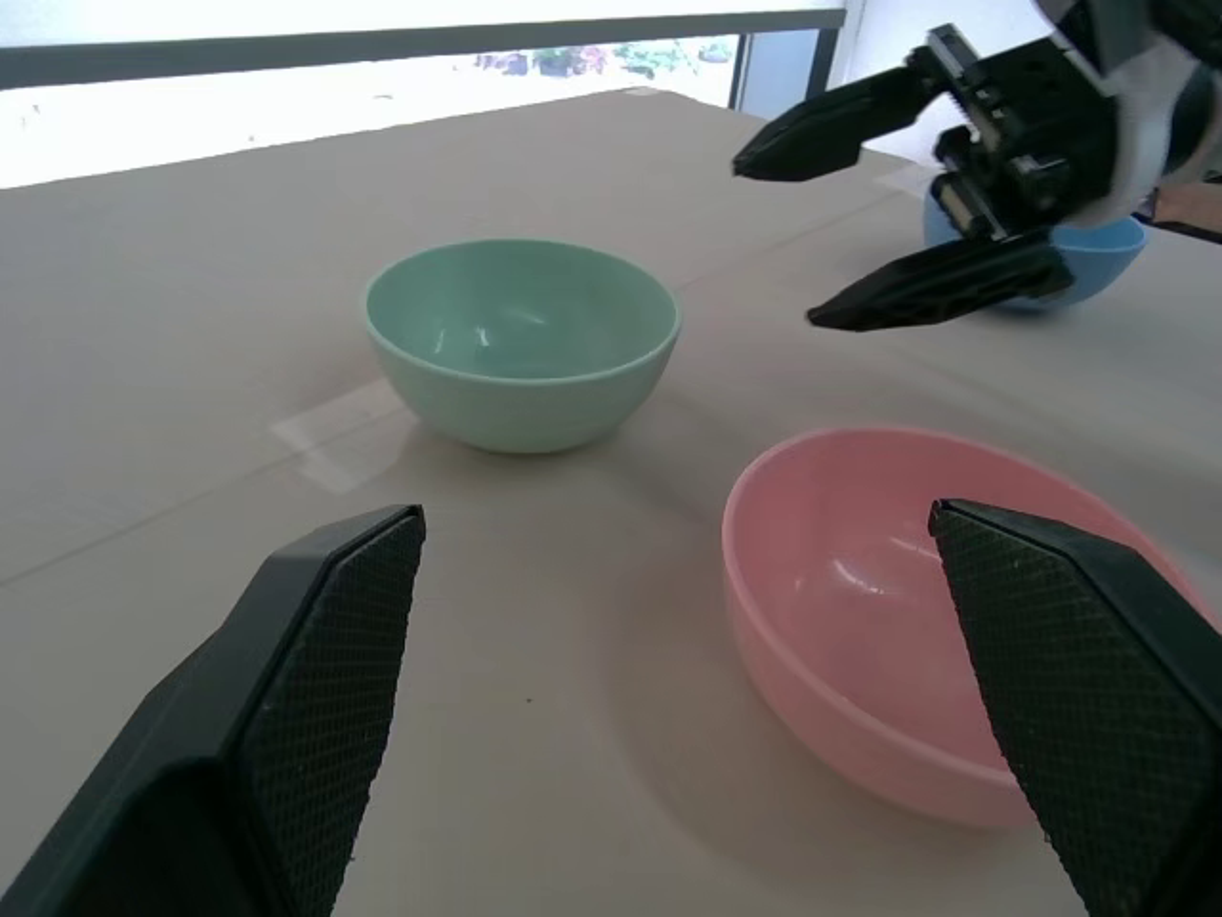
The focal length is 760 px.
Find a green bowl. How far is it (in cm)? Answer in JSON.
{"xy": [518, 342], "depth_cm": 37.5}
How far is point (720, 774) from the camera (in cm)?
21.5
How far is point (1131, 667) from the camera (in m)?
0.064
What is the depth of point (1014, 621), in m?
0.083
